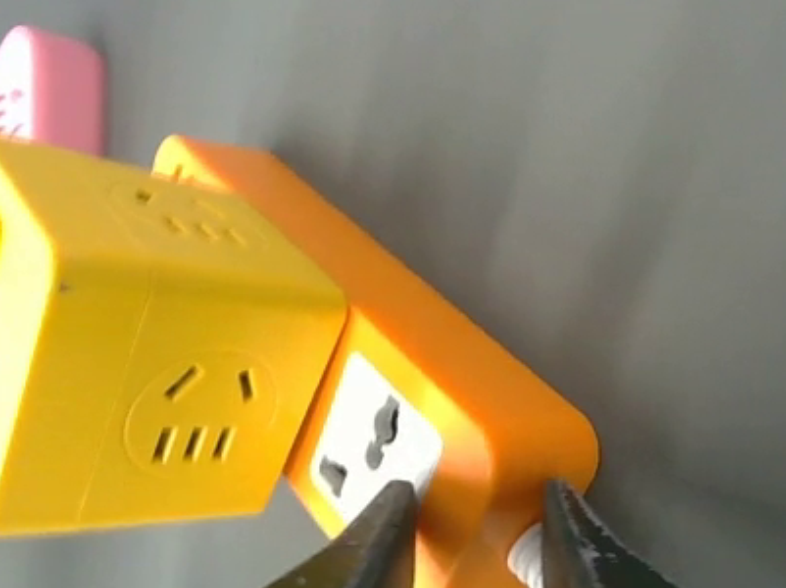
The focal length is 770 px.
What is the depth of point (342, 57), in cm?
20.6
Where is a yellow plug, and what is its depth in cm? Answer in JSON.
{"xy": [128, 338], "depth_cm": 12.7}
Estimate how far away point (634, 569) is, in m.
0.099
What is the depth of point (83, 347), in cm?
12.3
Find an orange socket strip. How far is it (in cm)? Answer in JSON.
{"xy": [510, 434], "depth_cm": 13.5}
